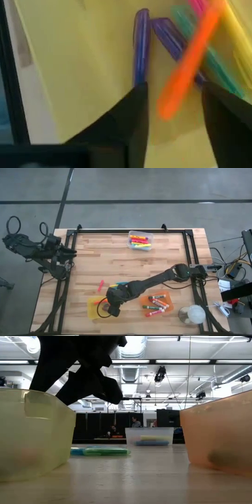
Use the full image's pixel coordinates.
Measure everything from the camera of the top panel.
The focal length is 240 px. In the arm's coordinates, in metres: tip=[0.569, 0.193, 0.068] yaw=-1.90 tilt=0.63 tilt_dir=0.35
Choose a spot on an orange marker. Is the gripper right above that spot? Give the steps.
Orange marker: pixel (189, 56)
Going straight down, the gripper lands at: (211, 89)
Gap right in the picture ≈ -0.008 m
Gap up in the picture ≈ 0.021 m
Picture right, in the arm's axes = (cos(yaw), sin(yaw)) = (cos(-1.90), sin(-1.90)) = (-0.323, -0.946)
Picture up, in the arm's axes = (-sin(yaw), cos(yaw)) = (0.946, -0.323)
Move = gap right × picture right + gap up × picture up = -0.008 × (-0.323, -0.946) + 0.021 × (0.946, -0.323) = (0.022, 0.001) m
New position = tip + move = (0.569, 0.193) + (0.022, 0.001) = (0.591, 0.194) m
Length of the move = √(0.022² + 0.001²) = 0.022 m
Lined up (within 0.02 m)? 0.022 ≥ 0.02, so no
